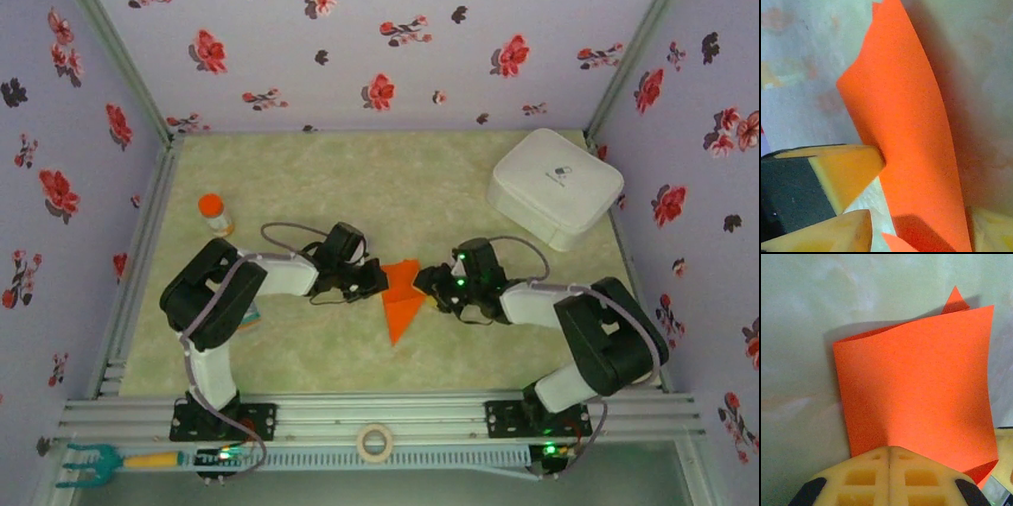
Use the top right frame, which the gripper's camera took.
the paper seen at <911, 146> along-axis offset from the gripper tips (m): 0.036
